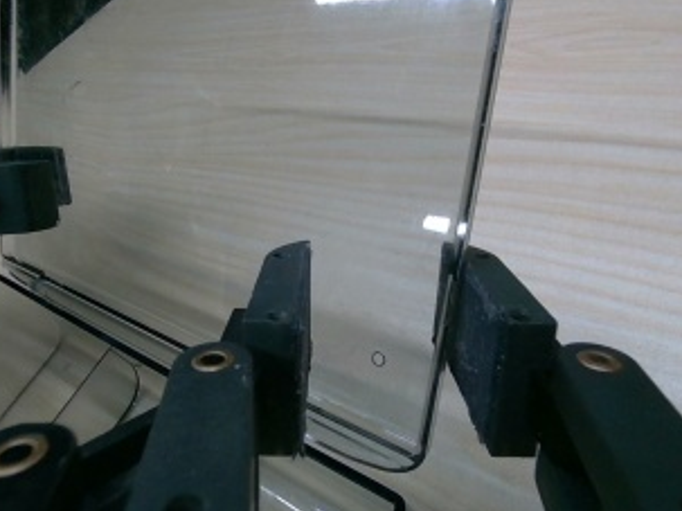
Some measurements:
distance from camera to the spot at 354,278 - 18 centimetres
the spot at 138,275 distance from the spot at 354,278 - 11 centimetres
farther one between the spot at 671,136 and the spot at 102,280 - the spot at 102,280
